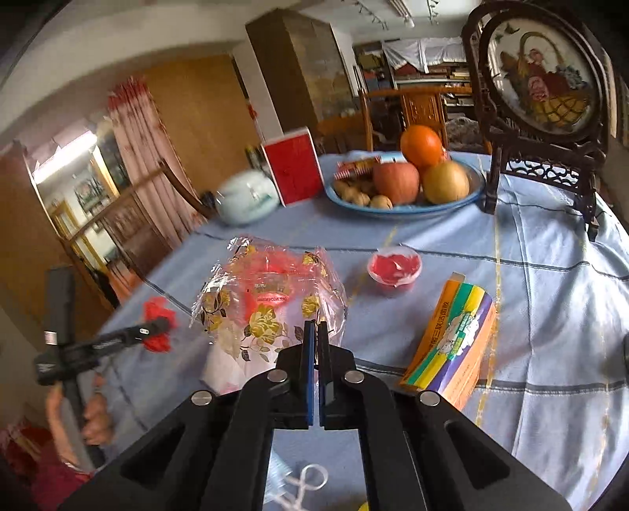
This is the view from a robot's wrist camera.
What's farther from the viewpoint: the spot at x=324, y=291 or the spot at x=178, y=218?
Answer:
The spot at x=178, y=218.
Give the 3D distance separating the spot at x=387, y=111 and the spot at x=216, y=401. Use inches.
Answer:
~154.5 inches.
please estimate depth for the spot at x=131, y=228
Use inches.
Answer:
~28.4 inches.
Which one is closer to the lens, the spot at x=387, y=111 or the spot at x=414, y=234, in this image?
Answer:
The spot at x=414, y=234.
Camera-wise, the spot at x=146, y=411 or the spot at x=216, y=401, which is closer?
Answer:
The spot at x=216, y=401.
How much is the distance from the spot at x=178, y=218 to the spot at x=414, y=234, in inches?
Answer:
~74.5 inches.
